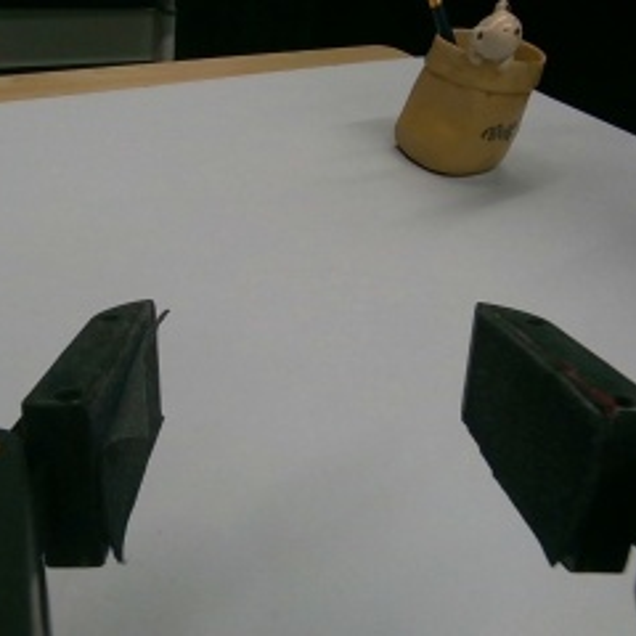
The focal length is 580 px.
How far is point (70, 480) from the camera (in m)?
0.072
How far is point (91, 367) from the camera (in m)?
0.078
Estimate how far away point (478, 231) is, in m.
0.350
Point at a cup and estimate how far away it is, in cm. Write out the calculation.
Position in the image: (470, 96)
Edge pixels: (416, 81), (517, 122)
Size in the image = √((517 - 416)² + (122 - 81)²) = 109 px
Physical size ≈ 7.3 cm
Depth = focal length · physical size / size in the image = 580 · 7.3 / 109 = 38.8 cm
